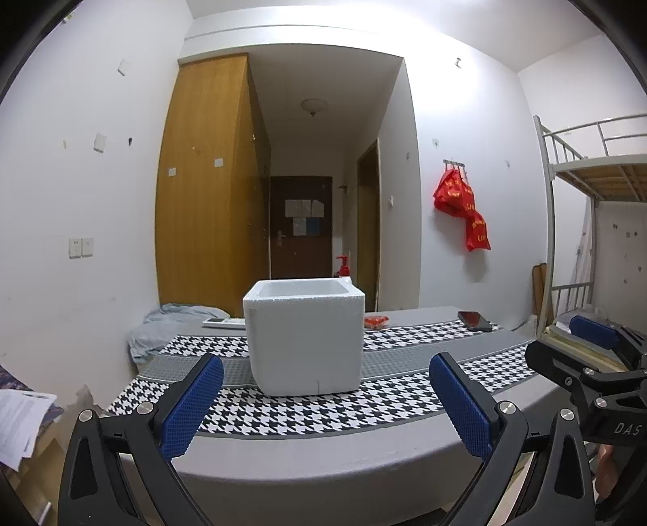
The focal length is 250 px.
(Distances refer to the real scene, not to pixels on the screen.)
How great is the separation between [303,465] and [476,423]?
23.9 centimetres

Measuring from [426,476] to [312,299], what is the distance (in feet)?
0.958

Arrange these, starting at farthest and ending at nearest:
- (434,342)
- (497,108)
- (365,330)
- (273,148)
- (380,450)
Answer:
(273,148)
(497,108)
(365,330)
(434,342)
(380,450)

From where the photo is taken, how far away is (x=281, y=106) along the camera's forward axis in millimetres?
2356

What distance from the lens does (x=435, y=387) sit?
0.101 metres

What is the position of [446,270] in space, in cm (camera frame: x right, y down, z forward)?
(86.8, -8.0, 164.4)

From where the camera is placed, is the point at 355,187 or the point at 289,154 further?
the point at 289,154

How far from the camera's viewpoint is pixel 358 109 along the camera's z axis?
8.015 feet

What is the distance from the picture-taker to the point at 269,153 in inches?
140.38

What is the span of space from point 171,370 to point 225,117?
5.574 feet

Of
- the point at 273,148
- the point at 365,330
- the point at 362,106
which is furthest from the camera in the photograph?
the point at 273,148

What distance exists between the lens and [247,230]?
2.138 meters

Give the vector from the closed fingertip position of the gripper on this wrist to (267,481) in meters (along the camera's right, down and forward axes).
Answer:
(-0.062, 0.181, 0.069)

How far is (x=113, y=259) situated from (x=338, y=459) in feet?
4.645

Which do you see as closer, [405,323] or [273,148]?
[405,323]

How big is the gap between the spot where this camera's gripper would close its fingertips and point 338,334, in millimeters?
229

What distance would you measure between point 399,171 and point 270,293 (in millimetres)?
1789

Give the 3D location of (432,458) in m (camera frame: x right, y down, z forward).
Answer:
(0.132, 0.218, 0.229)

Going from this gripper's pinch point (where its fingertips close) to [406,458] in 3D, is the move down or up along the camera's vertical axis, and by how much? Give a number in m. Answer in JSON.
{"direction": "down", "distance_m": 0.173}

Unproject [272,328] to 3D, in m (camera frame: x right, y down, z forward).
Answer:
(-0.074, 0.066, 0.340)

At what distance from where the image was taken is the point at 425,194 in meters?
1.539

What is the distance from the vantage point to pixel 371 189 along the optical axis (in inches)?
114.32

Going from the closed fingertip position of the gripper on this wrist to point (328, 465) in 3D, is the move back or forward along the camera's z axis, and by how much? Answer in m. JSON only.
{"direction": "forward", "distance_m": 0.096}

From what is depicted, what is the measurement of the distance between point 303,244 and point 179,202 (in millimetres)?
2757

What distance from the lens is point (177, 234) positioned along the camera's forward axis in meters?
1.477

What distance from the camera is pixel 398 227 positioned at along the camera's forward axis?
1968 millimetres

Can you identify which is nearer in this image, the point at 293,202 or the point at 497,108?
the point at 497,108
